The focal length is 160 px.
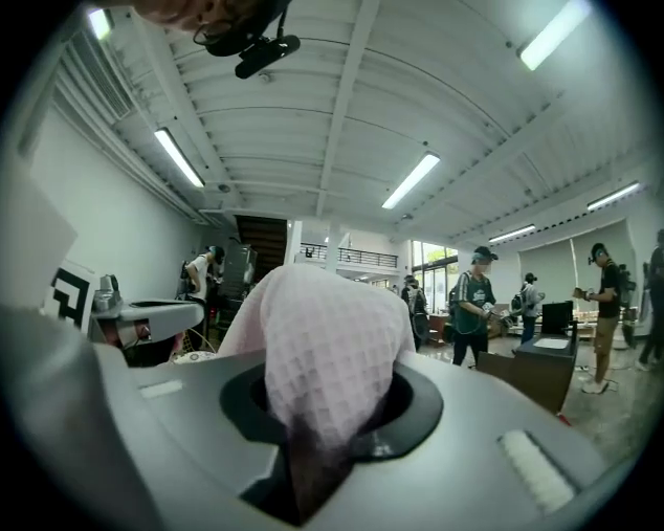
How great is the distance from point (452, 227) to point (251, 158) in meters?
4.267

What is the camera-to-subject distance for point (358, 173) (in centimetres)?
207.5

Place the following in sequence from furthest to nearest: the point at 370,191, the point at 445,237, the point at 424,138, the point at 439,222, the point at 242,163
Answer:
the point at 445,237 → the point at 439,222 → the point at 370,191 → the point at 242,163 → the point at 424,138

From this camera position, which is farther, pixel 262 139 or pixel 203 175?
pixel 203 175

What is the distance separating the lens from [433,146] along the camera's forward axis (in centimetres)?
137.8

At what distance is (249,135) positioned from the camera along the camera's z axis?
1.465m

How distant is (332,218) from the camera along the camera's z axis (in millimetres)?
3215

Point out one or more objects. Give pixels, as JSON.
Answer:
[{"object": "cloth", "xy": [327, 343]}]

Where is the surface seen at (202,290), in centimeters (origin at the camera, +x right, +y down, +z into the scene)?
(-176.1, 34.5, 179.6)

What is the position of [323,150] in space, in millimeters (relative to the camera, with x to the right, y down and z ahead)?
(-118, -1454, 1727)

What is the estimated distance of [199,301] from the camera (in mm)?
1759

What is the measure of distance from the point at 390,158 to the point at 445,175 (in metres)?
0.882

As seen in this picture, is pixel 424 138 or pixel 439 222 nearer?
pixel 424 138

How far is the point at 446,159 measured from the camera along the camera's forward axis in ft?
4.937

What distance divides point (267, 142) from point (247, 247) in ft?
6.957

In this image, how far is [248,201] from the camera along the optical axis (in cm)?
294.3

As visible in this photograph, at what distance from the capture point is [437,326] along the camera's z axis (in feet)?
10.227

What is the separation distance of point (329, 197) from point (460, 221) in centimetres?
287.7
